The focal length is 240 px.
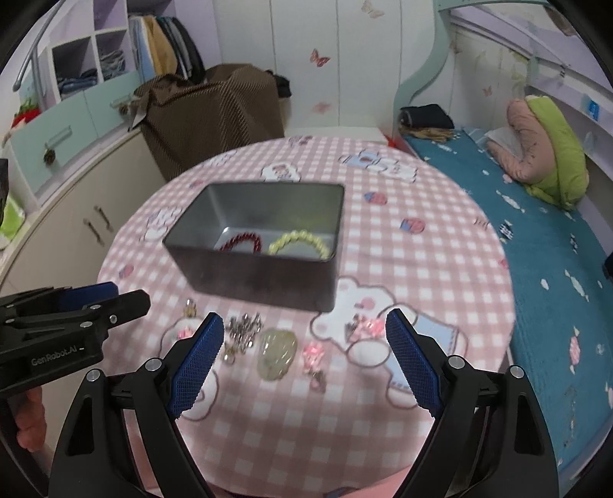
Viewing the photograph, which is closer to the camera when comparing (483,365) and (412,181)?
(483,365)

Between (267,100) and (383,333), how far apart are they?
112.5cm

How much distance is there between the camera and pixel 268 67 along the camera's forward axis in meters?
1.16

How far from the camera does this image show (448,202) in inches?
11.44

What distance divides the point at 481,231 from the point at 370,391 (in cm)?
24.7

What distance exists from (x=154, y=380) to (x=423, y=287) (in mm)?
219

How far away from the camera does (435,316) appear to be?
18.1 cm

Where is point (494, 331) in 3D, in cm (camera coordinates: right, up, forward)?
(17.9, -7.2, 15.8)

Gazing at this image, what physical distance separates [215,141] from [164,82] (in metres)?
0.54

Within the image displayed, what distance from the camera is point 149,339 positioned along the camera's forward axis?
7.37 inches

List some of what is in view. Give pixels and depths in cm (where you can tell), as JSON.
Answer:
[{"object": "grey metal tin", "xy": [264, 283], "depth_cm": 18.2}, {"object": "yellow bead bracelet", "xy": [301, 242]}, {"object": "teal sheet", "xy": [543, 245]}, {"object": "dark red bead bracelet", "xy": [240, 239]}, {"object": "pale green pendant", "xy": [277, 349], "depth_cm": 17.8}]

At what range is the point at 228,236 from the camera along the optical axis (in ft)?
0.90

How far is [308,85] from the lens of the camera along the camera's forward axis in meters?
1.26

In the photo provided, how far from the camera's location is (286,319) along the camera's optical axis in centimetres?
19.8

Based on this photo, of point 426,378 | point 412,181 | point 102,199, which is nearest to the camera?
point 426,378

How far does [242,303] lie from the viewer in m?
0.21

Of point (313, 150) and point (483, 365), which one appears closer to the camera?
point (483, 365)

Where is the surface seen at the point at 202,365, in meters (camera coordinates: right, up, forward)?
(-0.042, -0.047, 0.086)
